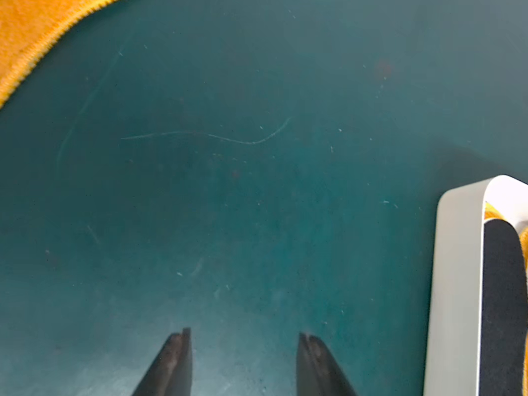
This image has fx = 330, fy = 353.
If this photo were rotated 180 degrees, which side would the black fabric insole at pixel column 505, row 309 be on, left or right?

left

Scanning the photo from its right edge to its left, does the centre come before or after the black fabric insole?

after

